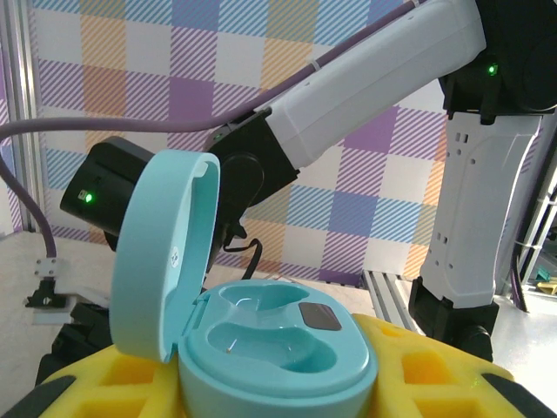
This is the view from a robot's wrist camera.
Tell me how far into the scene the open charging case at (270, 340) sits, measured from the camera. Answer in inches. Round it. About 3 inches.
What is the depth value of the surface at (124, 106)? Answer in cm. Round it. Somewhere near 68 centimeters.
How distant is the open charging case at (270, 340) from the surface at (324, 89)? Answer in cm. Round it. Close to 22 centimeters.
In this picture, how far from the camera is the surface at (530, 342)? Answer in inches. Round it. 22 inches or so.
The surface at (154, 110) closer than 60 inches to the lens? Yes
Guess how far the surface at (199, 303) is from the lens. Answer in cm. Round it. I'd estimate 9 centimeters.
